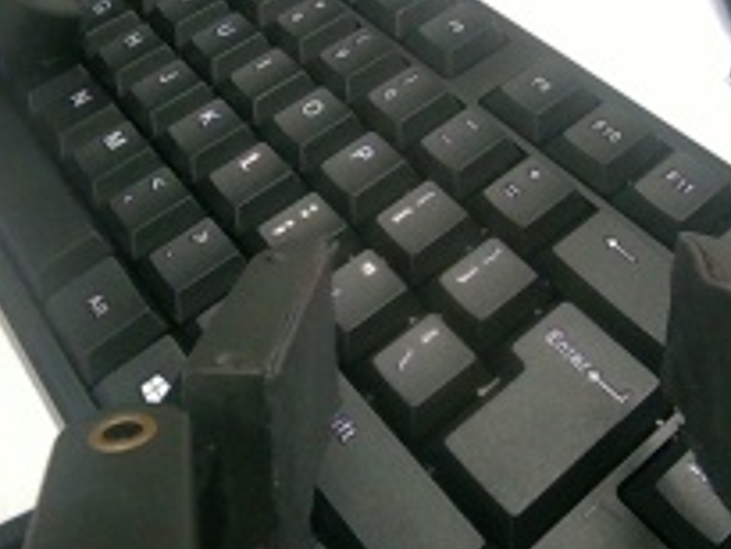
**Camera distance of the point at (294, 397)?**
7.9 centimetres.

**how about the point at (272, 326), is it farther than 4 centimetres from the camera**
Yes.

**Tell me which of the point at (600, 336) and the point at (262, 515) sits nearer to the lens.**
The point at (262, 515).

